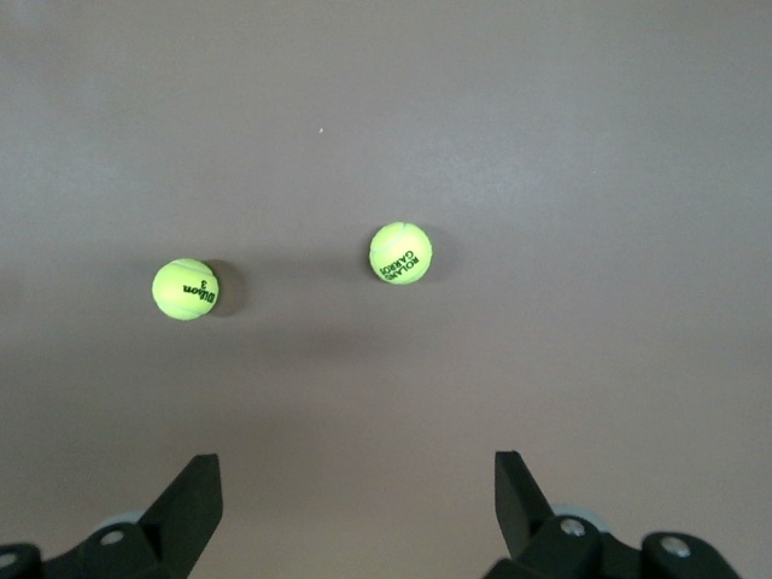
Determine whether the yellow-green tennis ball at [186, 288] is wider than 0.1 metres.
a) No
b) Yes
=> a)
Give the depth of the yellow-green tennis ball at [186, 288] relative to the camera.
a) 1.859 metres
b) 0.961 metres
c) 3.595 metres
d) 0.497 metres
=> d)
